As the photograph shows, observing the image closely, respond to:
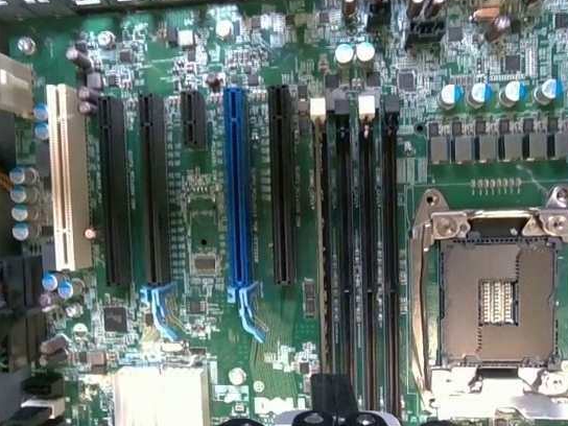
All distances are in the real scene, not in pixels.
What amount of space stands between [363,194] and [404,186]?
0.063 feet

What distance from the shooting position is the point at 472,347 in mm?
182

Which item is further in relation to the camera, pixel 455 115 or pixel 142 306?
pixel 142 306

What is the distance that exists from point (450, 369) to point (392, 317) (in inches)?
1.38

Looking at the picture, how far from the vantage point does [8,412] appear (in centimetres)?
20.6

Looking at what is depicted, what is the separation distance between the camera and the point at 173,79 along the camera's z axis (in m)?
0.203

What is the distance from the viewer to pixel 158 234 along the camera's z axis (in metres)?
0.195

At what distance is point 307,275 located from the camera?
0.637 feet

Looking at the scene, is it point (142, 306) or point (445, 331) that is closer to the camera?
point (445, 331)

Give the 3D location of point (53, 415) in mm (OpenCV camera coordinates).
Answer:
(-115, 101, 203)

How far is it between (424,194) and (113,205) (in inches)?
5.74

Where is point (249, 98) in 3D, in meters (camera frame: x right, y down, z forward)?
(-0.016, -0.054, 0.198)

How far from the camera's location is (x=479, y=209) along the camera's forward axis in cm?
18.2

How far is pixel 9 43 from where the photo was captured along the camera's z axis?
0.699 feet

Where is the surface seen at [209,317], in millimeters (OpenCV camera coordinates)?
(-37, 52, 201)

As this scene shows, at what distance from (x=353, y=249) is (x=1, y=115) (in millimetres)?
186

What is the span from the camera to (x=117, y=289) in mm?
207

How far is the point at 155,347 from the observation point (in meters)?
0.205

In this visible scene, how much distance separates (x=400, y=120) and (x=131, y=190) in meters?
0.133

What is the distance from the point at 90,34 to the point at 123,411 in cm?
18.5

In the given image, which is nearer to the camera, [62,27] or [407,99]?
[407,99]
